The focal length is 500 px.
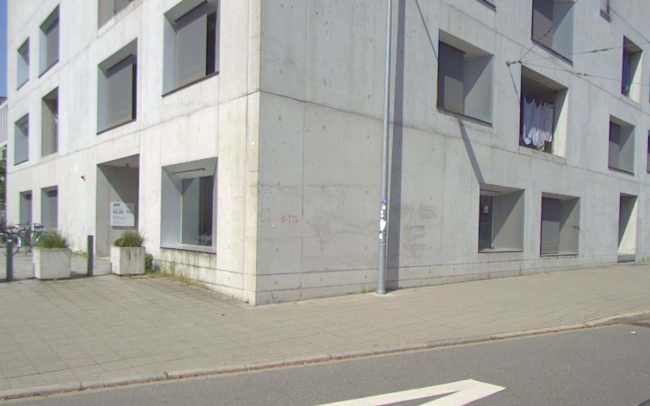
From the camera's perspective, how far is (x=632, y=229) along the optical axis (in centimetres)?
2383

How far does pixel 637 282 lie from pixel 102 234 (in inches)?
642

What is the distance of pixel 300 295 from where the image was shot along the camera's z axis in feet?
32.2

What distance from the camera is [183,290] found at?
32.7 ft

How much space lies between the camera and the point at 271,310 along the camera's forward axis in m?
8.66

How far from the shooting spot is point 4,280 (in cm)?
1016

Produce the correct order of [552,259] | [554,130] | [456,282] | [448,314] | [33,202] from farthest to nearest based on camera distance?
1. [33,202]
2. [554,130]
3. [552,259]
4. [456,282]
5. [448,314]

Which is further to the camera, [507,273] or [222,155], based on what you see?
[507,273]

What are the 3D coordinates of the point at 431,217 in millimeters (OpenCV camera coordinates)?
(2694, 357, 12731)

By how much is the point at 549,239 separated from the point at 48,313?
1500 cm

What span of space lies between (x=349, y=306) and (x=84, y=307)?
15.0 feet

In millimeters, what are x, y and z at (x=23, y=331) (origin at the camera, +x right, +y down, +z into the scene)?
(-4053, 1658, 6588)

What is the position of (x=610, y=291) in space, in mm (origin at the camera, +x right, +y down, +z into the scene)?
(7083, 2125, 12419)

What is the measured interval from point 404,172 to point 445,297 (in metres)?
3.03

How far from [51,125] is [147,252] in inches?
487

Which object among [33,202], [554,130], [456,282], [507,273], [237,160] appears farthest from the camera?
[33,202]

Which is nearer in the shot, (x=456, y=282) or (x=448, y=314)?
(x=448, y=314)

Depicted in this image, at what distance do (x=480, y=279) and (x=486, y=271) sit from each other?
39 cm

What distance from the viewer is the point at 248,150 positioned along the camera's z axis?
9549 millimetres

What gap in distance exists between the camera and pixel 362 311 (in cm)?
890

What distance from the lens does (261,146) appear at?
30.4 feet

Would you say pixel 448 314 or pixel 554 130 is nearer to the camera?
pixel 448 314

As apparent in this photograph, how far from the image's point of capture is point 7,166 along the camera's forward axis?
26.6 metres
